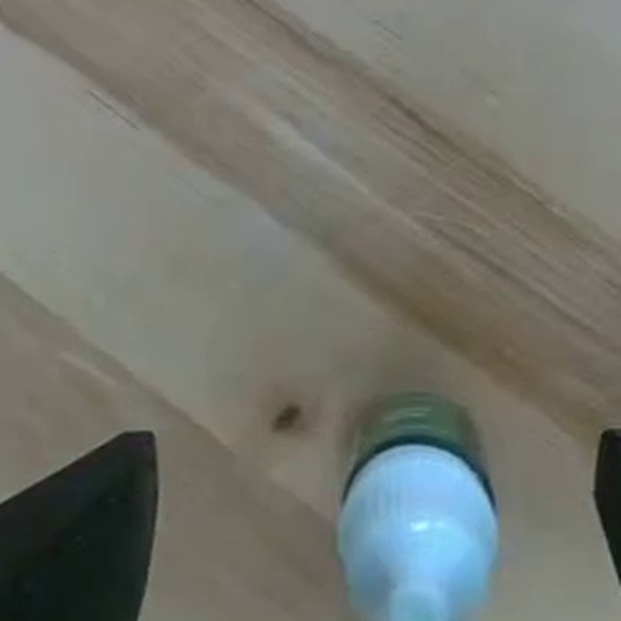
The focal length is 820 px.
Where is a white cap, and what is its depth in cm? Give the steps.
Location: (419, 514)
Opposite edges: (338, 527), (492, 563)
Size in the image = √((492 - 338)² + (563 - 527)²) = 158 px
True size ≈ 1.6 cm
Depth = focal length × true size / size in the image = 820 × 1.6 / 158 = 8.3 cm
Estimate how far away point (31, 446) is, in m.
0.13
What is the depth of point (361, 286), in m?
0.12
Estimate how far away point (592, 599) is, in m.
0.12
